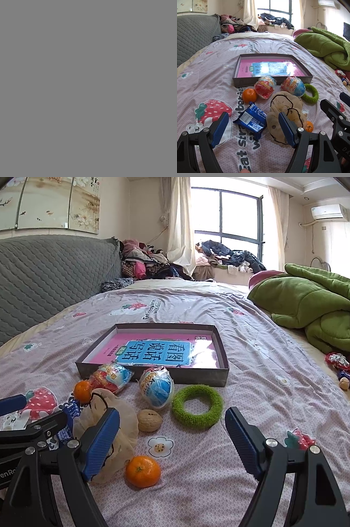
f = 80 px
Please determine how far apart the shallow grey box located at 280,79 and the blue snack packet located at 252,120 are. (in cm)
Close to 16.3 centimeters.

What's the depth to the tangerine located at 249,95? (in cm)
I'd estimate 20.7 centimeters.

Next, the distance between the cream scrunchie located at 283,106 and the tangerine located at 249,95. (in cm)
About 9.1 centimeters.

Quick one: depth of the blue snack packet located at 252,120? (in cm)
About 16.2 centimeters.

